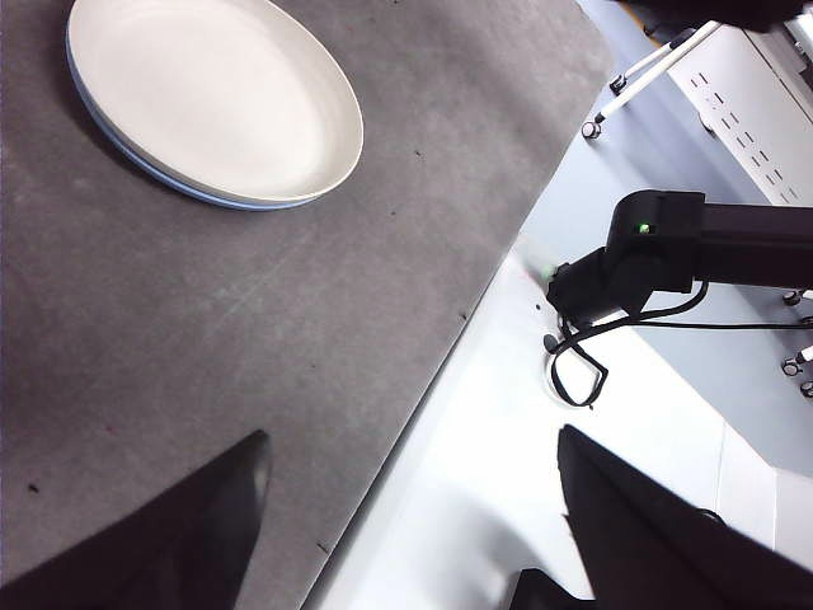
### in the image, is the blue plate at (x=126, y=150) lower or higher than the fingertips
In the image, the blue plate at (x=126, y=150) appears higher than the fingertips.

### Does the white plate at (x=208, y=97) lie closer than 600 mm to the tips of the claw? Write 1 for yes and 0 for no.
1

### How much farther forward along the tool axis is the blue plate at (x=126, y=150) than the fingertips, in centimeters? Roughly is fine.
The remaining forward travel before the fingers are even with the blue plate at (x=126, y=150) is 26 cm.

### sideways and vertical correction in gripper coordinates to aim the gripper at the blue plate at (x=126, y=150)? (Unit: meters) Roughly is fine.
The alignment correction needed for the blue plate at (x=126, y=150) in the tool frame is 0.18 m to the left and 0.04 m up.

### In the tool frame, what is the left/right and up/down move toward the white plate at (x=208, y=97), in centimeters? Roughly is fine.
To line the gripper up with the white plate at (x=208, y=97) in its own frame, it should move 15 cm to the left and 7 cm up.

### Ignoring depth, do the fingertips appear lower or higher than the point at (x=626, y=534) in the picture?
In the picture, the fingertips appear higher than the point at (x=626, y=534).

